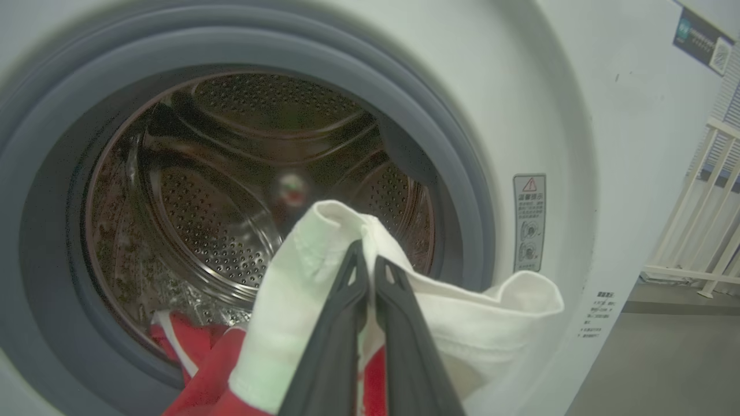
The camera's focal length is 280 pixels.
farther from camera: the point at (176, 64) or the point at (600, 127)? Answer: the point at (600, 127)
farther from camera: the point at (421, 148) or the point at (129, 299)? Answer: the point at (129, 299)
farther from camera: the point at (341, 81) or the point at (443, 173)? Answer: the point at (443, 173)
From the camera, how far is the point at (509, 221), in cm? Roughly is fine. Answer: about 20 centimeters
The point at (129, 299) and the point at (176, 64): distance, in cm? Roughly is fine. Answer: about 24 centimeters
